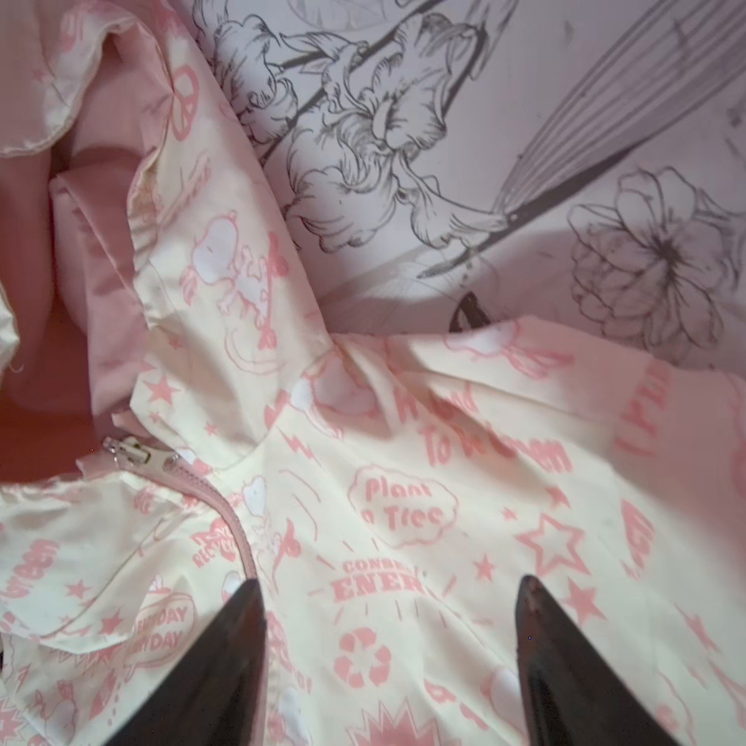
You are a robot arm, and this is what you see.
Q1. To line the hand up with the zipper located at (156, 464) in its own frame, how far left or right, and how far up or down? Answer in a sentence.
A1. The gripper should go 116 millimetres to the left and 45 millimetres down.

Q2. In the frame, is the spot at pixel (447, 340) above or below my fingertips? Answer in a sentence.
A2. The spot at pixel (447, 340) appears above the fingertips in the frame.

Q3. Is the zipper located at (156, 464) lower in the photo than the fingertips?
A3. No.

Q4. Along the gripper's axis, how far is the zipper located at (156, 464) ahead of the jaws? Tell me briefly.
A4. Around 101 millimetres forward.

